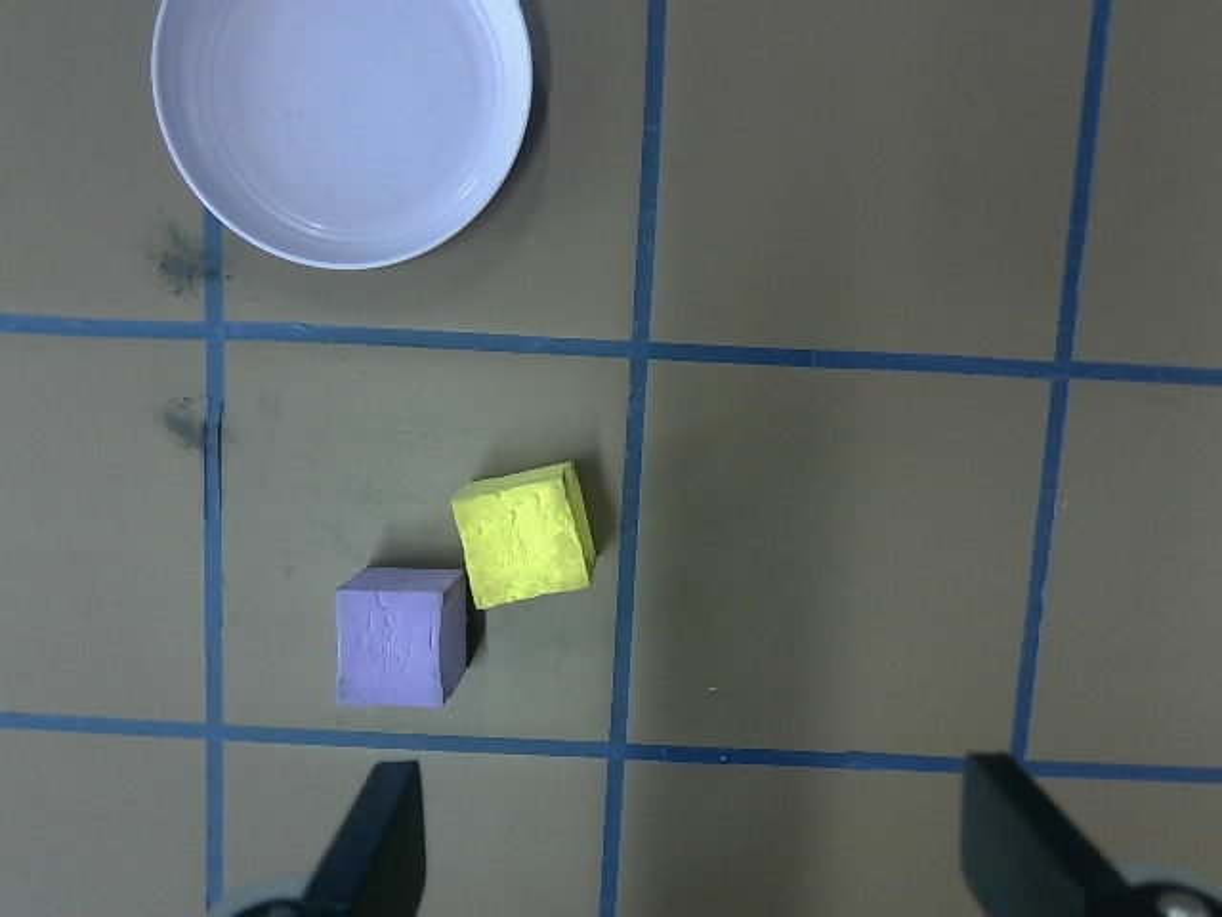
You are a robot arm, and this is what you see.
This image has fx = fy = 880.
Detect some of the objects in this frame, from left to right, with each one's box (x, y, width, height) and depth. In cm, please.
1. white plate: [151, 0, 380, 267]; 48.4 cm
2. purple cube: [336, 567, 132, 140]; 45.9 cm
3. yellow cube: [453, 462, 141, 147]; 45.4 cm

